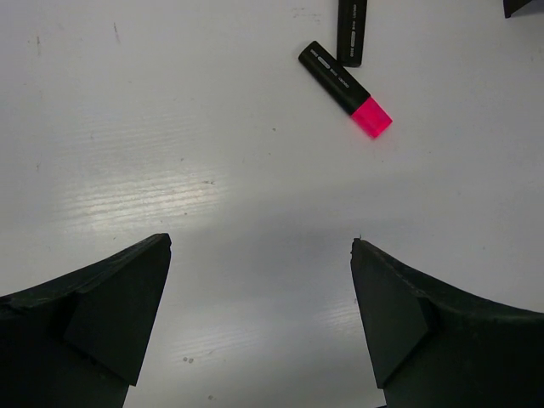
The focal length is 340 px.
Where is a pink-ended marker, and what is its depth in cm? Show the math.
Location: (348, 93)
Edge pixels: (306, 47), (383, 130)
Apparent size = √((383 - 306)² + (130 - 47)²) = 113 px
Real size ≈ 10.3 cm
Distance = focal length · real size / apparent size = 340 · 10.3 / 113 = 31.0 cm
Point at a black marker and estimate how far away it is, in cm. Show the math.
Location: (346, 17)
Edge pixels: (338, 32), (364, 33)
Apparent size = √((364 - 338)² + (33 - 32)²) = 26 px
Real size ≈ 2.5 cm
Distance = focal length · real size / apparent size = 340 · 2.5 / 26 = 32.7 cm
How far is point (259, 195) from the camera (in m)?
0.303
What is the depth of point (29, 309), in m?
0.066
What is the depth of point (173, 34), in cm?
29.3
